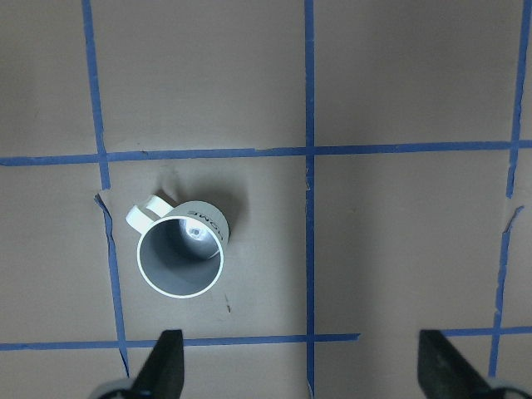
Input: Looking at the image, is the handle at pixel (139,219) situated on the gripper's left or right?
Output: Left, judging by the image.
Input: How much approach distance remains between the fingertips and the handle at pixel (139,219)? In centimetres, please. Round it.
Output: 22 centimetres ahead.
